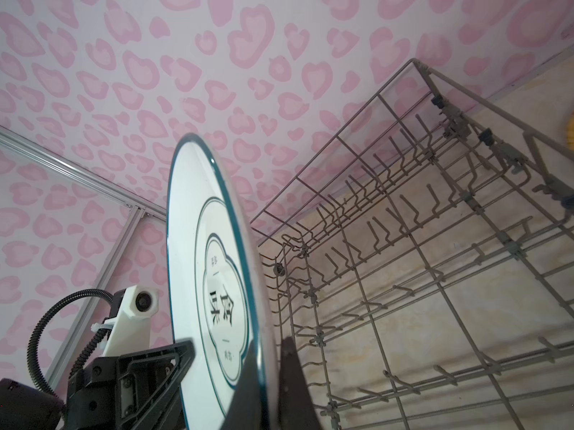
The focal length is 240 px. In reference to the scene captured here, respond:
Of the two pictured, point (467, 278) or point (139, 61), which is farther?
point (139, 61)

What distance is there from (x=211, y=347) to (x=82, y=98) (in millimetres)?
641

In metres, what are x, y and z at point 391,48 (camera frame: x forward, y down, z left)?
(0.418, -0.260, -0.171)

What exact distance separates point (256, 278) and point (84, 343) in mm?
749

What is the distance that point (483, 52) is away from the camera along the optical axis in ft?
1.367

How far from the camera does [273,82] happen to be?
0.473m

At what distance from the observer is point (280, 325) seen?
0.545m

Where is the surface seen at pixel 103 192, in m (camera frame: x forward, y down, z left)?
(0.700, -0.065, 0.570)

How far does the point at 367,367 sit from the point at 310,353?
0.123 m

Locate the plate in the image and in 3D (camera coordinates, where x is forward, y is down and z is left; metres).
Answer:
[209,261], at (0.159, 0.029, 0.053)

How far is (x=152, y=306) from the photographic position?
268mm

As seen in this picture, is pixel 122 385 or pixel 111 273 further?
pixel 111 273

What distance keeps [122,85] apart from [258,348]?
624mm

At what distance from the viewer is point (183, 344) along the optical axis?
7.92 inches

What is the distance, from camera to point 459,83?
45.2 cm

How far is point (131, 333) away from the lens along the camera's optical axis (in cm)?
25.0

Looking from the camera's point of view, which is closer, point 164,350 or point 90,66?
point 164,350

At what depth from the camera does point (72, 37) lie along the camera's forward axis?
0.429m
